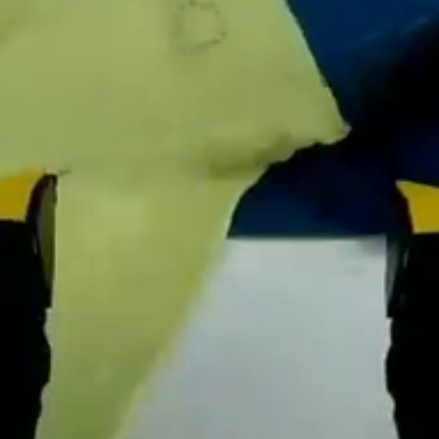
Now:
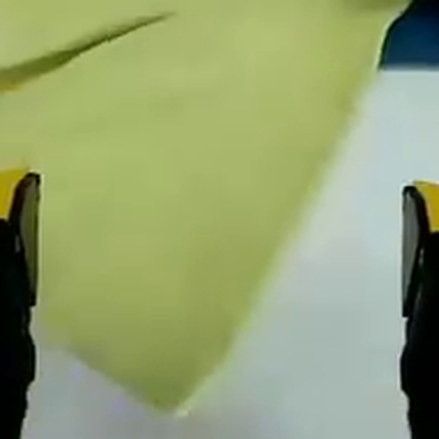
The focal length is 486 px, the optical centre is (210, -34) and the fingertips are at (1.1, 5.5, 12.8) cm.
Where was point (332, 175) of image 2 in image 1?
[176, 350]
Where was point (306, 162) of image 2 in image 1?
[152, 330]
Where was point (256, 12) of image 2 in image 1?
[113, 173]
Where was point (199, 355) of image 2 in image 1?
out of view
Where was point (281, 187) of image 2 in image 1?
[128, 352]
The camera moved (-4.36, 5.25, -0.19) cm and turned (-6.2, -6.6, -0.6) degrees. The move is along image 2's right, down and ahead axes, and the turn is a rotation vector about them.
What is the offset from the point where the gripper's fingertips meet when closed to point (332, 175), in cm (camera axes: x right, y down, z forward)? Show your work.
Same point in image 1: (176, 350)
Lens distortion: too large to triangulate
Depth by eye ≈ 17.4 cm
Right of the camera ≈ 4.8 cm
Down from the camera ≈ 8.2 cm
From the fingertips = (right, down, depth) - fingertips = (4.8, 8.2, 17.4) - (1.1, 5.5, 12.8) = (3.7, 2.7, 4.6) cm
Between the fingers? no
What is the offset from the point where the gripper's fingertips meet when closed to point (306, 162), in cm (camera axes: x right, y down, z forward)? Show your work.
Same point in image 1: (152, 330)
Lens distortion: too large to triangulate
Depth by eye ≈ 17.7 cm
Right of the camera ≈ 3.8 cm
Down from the camera ≈ 7.7 cm
From the fingertips = (right, down, depth) - fingertips = (3.8, 7.7, 17.7) - (1.1, 5.5, 12.8) = (2.7, 2.2, 4.9) cm
Between the fingers? no
